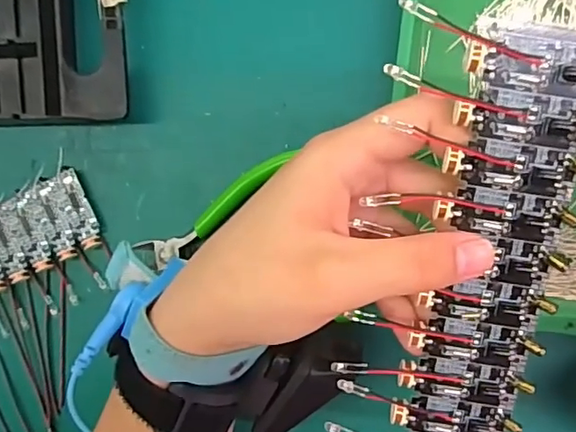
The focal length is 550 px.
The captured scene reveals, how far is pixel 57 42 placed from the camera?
28.8 cm

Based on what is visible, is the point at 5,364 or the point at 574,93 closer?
the point at 574,93

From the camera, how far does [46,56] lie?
28.2 centimetres

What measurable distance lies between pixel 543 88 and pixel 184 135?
0.179m

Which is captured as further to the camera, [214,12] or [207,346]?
[214,12]

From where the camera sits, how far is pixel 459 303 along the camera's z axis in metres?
0.190

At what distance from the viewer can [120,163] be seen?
304 millimetres

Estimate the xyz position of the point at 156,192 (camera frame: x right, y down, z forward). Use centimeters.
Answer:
(-7.0, -1.2, 30.1)

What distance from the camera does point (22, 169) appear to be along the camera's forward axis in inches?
12.54

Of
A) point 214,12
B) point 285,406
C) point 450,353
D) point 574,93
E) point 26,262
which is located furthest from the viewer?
point 26,262

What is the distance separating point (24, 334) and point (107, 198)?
0.096m

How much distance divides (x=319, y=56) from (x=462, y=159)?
12.8cm

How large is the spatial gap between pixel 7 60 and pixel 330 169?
0.224m

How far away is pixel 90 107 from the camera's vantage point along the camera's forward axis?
0.287 metres

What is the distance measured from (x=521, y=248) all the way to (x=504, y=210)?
15 mm

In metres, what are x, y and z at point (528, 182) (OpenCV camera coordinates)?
(0.078, -0.011, 0.178)

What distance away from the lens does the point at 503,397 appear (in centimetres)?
19.5

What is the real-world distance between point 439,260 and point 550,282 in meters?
0.128

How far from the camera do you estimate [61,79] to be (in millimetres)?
290

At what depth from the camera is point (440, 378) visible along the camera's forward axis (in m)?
0.196

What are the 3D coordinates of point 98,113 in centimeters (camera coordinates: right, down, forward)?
(-9.4, -5.1, 28.4)

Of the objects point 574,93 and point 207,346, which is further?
point 207,346

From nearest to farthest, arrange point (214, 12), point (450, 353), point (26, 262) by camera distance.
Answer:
point (450, 353) < point (214, 12) < point (26, 262)
